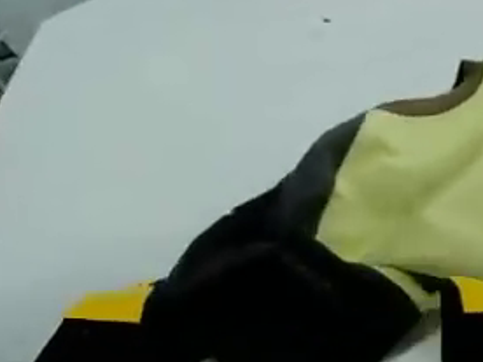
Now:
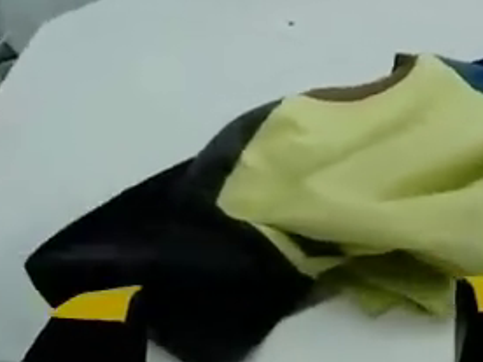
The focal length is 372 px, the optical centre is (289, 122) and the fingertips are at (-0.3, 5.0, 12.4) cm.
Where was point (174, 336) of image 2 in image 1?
out of view
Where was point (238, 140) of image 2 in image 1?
[330, 165]
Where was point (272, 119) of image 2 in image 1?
[361, 140]
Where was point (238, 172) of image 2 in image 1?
[333, 202]
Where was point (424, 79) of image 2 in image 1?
out of view
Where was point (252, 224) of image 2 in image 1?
[371, 265]
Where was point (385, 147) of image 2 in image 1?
out of view
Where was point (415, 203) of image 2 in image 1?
out of view
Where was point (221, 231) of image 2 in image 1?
[333, 273]
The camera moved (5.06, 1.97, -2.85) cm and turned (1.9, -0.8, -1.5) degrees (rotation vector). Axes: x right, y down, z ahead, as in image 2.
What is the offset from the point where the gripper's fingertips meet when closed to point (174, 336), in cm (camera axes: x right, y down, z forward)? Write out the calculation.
Same point in image 1: out of view, so can't triangulate
Depth: about 14.4 cm
Right of the camera: about -5.3 cm
Down from the camera: about 9.8 cm
From the fingertips = (right, down, depth) - fingertips = (-5.3, 9.8, 14.4) - (-0.3, 5.0, 12.4) = (-5.0, 4.8, 2.0) cm
Between the fingers? no
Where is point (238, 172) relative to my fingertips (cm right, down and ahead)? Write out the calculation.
Same point in image 1: (333, 202)
Lens distortion: small
Without the rotation = (333, 202) rotated by (-1.9, 0.8, 1.5) degrees = (336, 216)
Parallax in x = 336 - 238 = 98 px
Pixels from centre = 336 - 289 = 47 px
Depth = (focal length * move right - pixels from centre * move ahead) / parallax = (372 * 5.06 - 47 * (-2.85)) / 98 = (1882.32 - (-133.95)) / 98 = 2016.27 / 98 = 20.6 cm
Right of the camera = (x - centre x) * depth / focal length = (238 - 289) * 20.6 / 372 = -2.8 cm
Down from the camera = (y - centre y) * depth / focal length = (172 - 122) * 20.6 / 372 = 2.8 cm
From the fingertips = (right, down, depth) - fingertips = (-2.8, 2.8, 20.6) - (-0.3, 5.0, 12.4) = (-2.5, -2.2, 8.2) cm
Between the fingers? no
